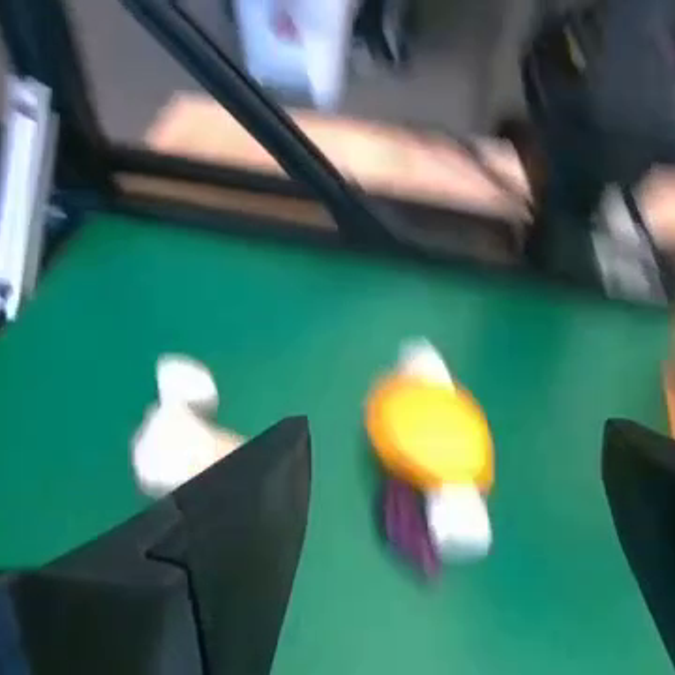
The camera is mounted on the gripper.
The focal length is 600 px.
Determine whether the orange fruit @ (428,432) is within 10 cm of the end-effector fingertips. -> no
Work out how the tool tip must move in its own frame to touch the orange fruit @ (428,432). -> right: 0.3 cm, down: 9.7 cm, forward: 17.8 cm
